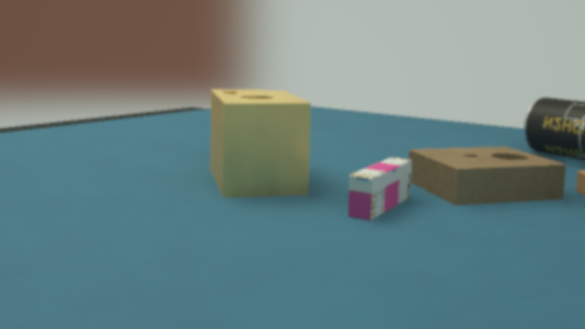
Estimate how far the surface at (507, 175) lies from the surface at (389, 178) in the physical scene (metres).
0.09
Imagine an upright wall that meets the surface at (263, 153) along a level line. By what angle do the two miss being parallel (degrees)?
0
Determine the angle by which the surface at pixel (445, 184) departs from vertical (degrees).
0
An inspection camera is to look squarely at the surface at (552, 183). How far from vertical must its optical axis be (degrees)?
90
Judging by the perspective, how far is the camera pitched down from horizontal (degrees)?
12
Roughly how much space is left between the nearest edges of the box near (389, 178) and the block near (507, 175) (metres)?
0.02
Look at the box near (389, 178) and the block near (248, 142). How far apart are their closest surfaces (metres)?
0.04
